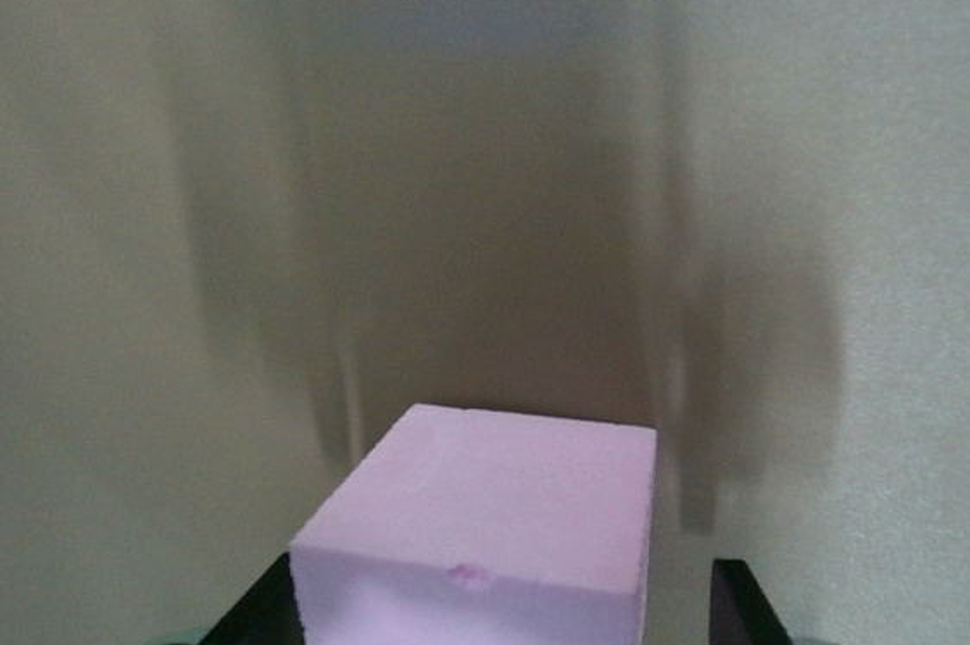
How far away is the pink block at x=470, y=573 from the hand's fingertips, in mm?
61mm
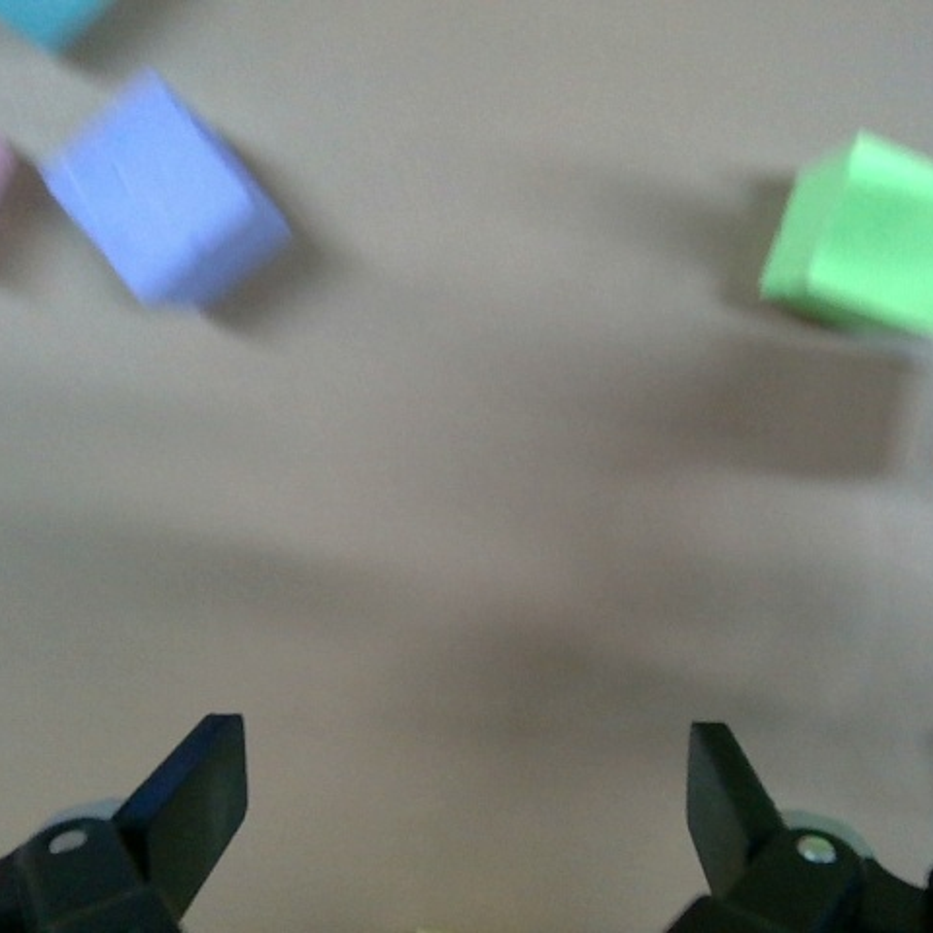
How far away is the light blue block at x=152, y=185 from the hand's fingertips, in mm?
248mm
